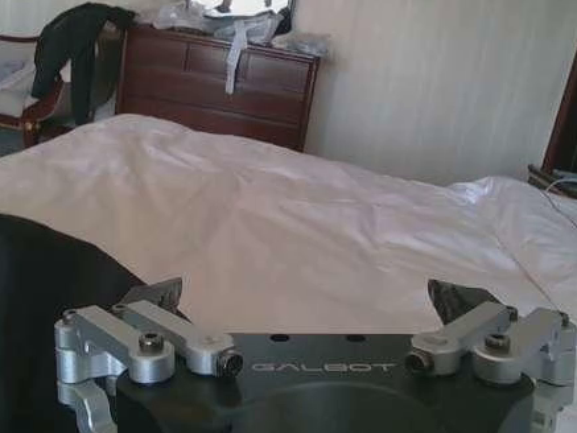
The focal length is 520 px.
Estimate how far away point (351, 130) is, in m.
3.522
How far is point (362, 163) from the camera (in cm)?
355.7
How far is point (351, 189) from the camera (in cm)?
134.1
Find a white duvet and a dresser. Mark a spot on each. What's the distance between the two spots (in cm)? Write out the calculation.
White duvet: pixel (281, 239), depth ≈ 88.1 cm
Dresser: pixel (173, 70), depth ≈ 305.5 cm
Offset across the image ≈ 94.7 cm
Depth offset = 305.5 − 88.1 = 217.4 cm
Total distance = √(offset across the image² + depth offset²) = √(94.7² + 217.4²) = 237.1 cm
